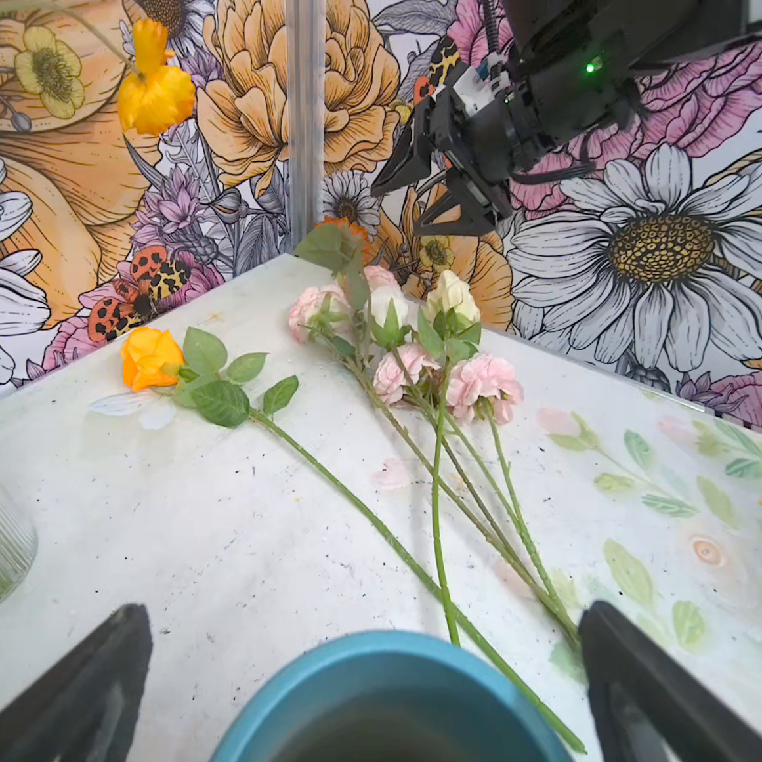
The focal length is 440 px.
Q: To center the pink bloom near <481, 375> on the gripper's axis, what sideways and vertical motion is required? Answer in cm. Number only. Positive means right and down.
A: 11.1, 10.4
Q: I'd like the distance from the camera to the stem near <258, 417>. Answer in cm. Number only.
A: 42.9
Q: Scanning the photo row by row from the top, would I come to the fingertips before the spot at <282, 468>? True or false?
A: False
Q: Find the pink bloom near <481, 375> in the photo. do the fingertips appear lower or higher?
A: Lower
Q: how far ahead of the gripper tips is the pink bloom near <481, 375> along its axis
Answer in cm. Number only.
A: 32.9
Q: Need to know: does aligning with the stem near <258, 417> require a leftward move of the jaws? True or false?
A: True
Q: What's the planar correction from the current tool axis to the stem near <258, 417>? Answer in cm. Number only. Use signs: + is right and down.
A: -10.7, 13.5
